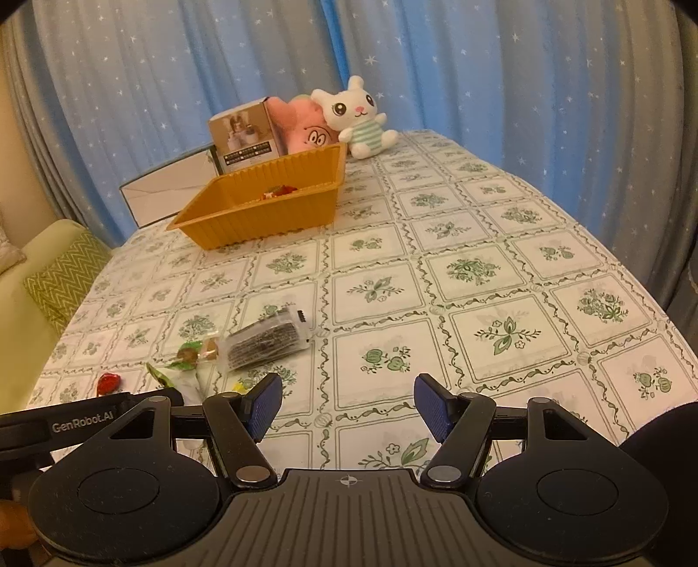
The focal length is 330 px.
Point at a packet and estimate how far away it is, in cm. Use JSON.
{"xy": [264, 343], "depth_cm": 27.1}
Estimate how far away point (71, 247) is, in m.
1.02
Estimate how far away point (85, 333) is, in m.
0.40
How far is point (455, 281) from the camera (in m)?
0.31
